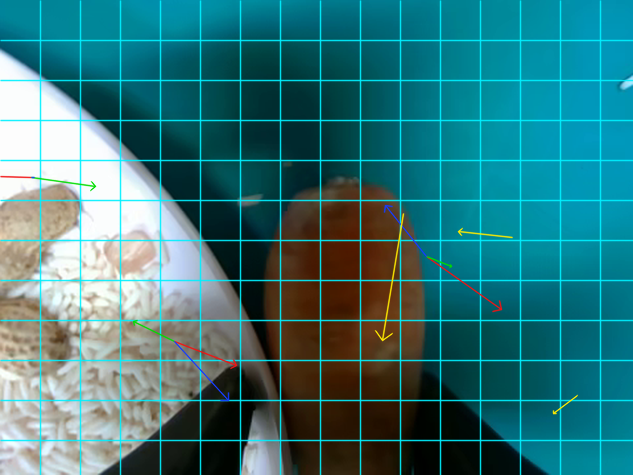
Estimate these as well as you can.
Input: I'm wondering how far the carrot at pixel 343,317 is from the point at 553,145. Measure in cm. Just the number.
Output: 6.0
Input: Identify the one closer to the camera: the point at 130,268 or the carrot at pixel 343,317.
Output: carrot at pixel 343,317
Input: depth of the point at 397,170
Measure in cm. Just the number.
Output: 9.4
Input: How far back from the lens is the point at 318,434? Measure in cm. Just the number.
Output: 7.9
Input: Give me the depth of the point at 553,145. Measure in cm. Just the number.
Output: 9.0
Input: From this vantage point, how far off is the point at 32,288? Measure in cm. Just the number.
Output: 9.7
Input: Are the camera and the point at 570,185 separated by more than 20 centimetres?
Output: No.
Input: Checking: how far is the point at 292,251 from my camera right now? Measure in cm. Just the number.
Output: 7.8
